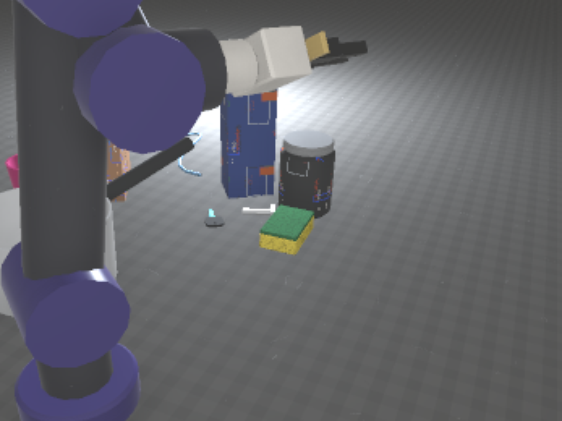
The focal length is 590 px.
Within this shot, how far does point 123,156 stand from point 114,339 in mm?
496

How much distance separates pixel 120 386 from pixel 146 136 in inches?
10.20

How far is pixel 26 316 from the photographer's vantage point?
46.3cm

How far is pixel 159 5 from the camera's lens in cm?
256.3

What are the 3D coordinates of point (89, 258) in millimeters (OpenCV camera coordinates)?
(-158, 39, 486)

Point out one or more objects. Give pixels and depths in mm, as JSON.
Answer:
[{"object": "sponge", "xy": [287, 229], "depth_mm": 841}, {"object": "jar", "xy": [306, 170], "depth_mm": 882}, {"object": "box", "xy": [248, 144], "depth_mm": 945}]

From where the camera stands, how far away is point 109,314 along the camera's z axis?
50.0 centimetres

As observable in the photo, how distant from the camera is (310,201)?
90.7 centimetres

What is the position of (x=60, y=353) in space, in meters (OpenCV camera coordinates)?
(-0.184, 0.119, 0.490)

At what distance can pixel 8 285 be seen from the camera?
0.506 meters

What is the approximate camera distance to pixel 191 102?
1.433 ft

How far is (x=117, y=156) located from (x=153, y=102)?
52.6 centimetres

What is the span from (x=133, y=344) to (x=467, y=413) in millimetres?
364

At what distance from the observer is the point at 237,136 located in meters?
0.933

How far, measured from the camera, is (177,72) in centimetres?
42.0
